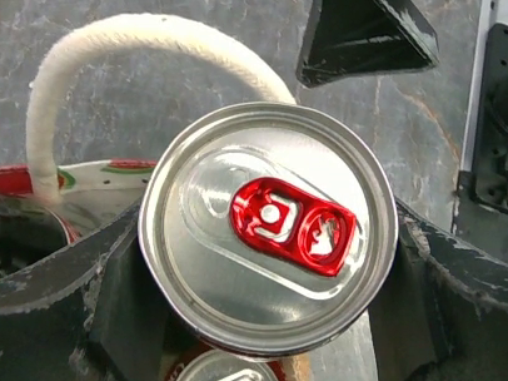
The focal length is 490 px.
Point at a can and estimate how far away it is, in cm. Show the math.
Location: (267, 222)
Endpoints: (178, 136), (358, 316)
Size in the image = sqrt((358 - 178)**2 + (316 - 136)**2) = 255 px
Actual size ~ 5.1 cm
Depth = focal length * actual size / size in the image = 490 * 5.1 / 255 = 9.8 cm
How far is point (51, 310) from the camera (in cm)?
6.2
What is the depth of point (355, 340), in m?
0.354
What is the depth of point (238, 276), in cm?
9.4
